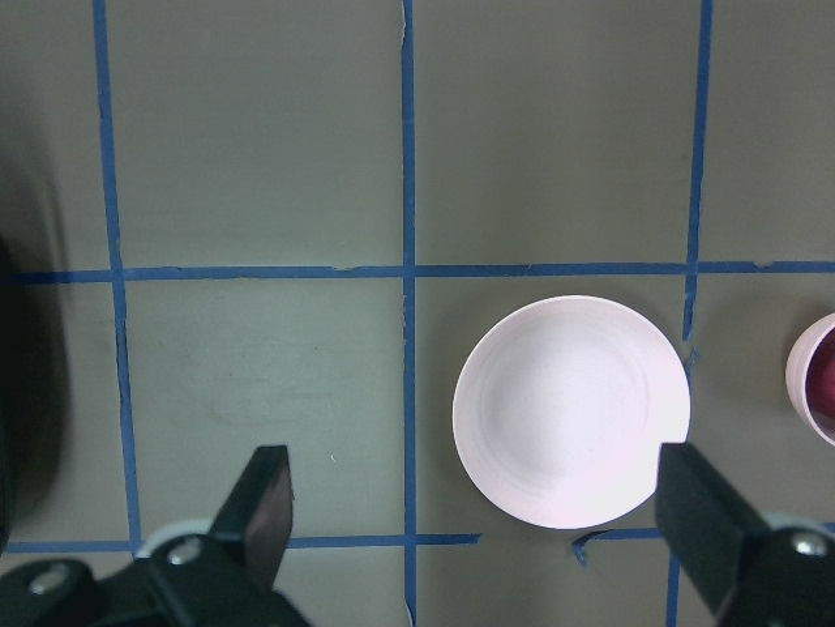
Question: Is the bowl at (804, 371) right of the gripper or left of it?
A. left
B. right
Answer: B. right

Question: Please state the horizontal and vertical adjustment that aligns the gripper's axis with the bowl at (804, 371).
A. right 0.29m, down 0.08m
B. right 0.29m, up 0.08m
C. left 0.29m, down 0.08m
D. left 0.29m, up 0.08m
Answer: A. right 0.29m, down 0.08m

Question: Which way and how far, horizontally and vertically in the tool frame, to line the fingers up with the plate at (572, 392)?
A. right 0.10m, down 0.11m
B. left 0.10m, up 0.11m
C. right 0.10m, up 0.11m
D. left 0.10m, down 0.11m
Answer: A. right 0.10m, down 0.11m

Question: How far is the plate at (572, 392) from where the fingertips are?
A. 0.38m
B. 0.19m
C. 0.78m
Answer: A. 0.38m

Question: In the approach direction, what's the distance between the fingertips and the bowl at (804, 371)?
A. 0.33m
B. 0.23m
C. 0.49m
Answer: A. 0.33m

